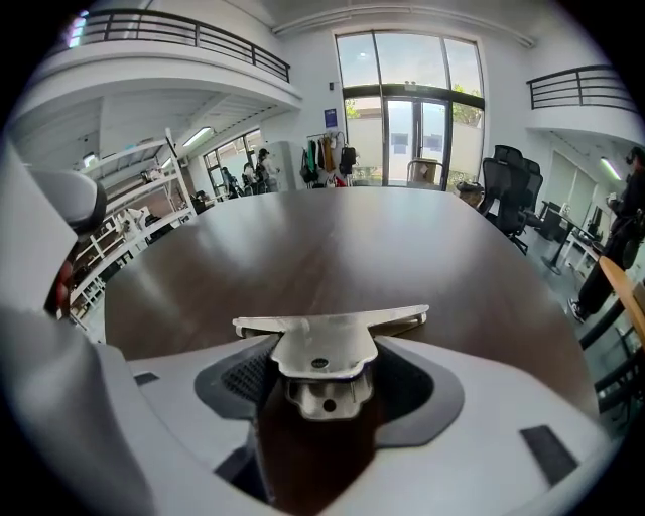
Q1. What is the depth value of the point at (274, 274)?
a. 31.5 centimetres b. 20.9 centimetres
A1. b

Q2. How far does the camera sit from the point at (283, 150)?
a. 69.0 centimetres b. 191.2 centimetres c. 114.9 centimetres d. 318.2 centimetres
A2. d

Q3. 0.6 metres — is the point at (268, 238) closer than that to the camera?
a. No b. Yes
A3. b

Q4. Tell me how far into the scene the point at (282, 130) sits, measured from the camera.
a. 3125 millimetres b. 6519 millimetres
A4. a

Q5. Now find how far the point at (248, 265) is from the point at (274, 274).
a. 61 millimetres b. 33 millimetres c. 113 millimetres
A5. a

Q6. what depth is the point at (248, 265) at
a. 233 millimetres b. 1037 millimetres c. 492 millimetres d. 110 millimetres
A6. a

